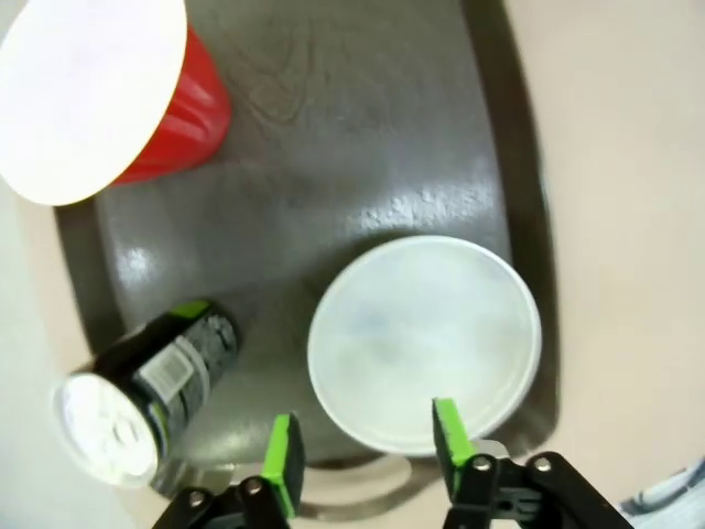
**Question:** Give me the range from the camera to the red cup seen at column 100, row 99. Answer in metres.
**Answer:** Somewhere near 0.100 metres.

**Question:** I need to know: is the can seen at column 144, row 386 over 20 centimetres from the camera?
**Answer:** No

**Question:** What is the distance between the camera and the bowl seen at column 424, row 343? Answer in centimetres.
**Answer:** 23.6 centimetres, roughly.

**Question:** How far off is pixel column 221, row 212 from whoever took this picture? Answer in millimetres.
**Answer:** It's about 219 millimetres away.

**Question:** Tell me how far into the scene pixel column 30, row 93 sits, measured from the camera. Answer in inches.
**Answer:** Its depth is about 3.8 inches.

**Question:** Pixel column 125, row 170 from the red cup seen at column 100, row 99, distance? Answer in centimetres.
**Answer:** Roughly 2.5 centimetres.

